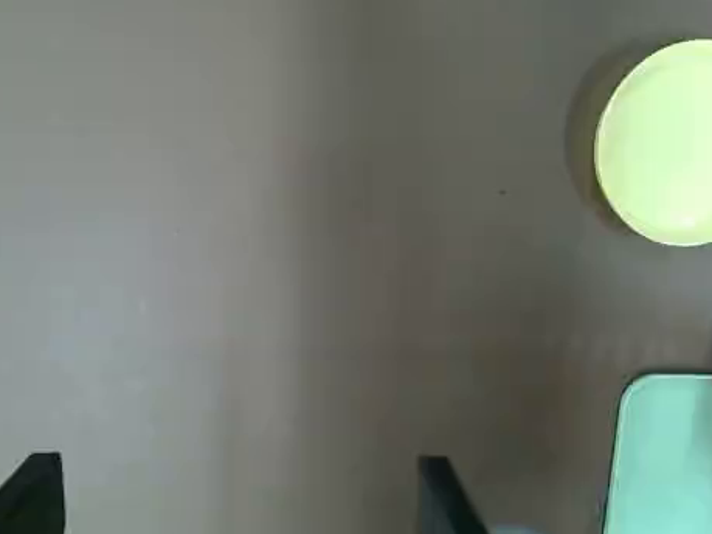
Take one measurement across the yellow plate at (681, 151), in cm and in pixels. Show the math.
Real size ≈ 18.4 cm
Opposite edges: (681, 42), (681, 244)
Size in the image = 244 - 42 = 202 px
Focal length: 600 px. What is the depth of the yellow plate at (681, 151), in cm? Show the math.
Distance = focal length * real size / size in the image = 600 * 18.4 / 202 = 54.7 cm
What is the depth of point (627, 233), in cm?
57.5
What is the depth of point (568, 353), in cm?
58.7
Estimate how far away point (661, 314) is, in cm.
58.8
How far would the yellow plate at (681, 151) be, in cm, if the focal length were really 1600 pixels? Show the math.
Distance = focal length * real size / size in the image = 1600 * 18.4 / 202 = 145.7 cm
